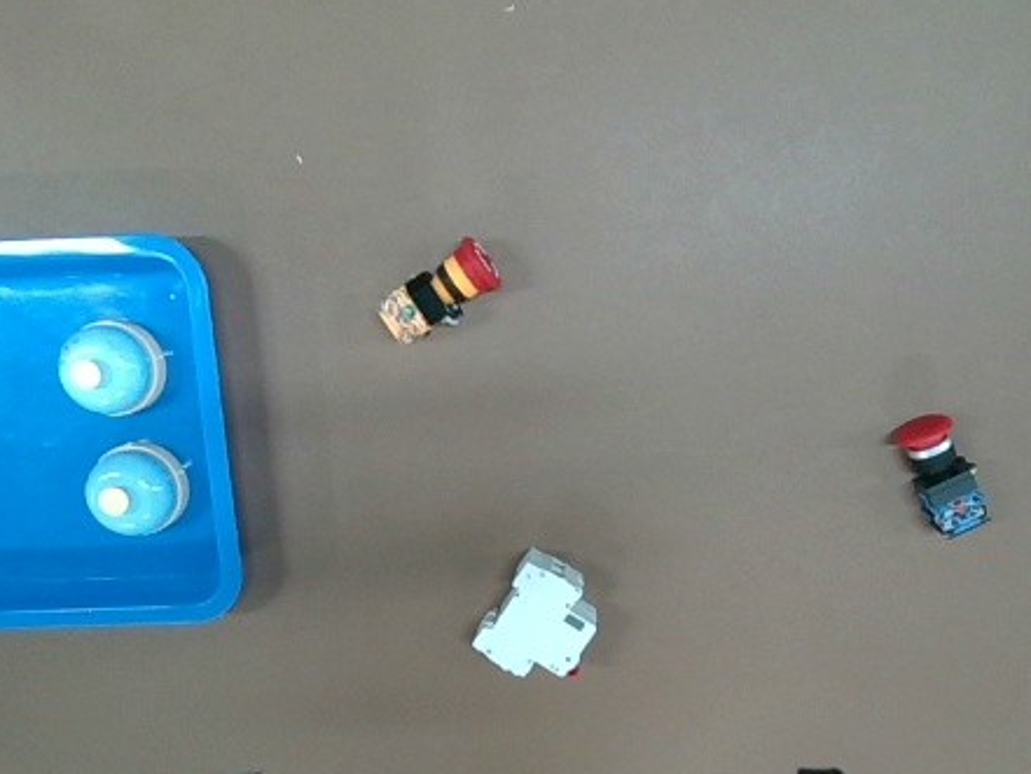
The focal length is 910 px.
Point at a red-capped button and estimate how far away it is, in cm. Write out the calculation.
Position in the image: (929, 431)
Endpoints: (895, 442), (953, 423)
Size in pixels = √((953 − 895)² + (442 − 423)²) = 61 px
Physical size ≈ 3.8 cm
Depth = focal length × physical size ÷ size in pixels = 910 × 3.8 ÷ 61 = 56.7 cm
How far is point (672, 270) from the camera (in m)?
0.603
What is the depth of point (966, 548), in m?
0.638
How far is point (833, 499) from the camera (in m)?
0.633
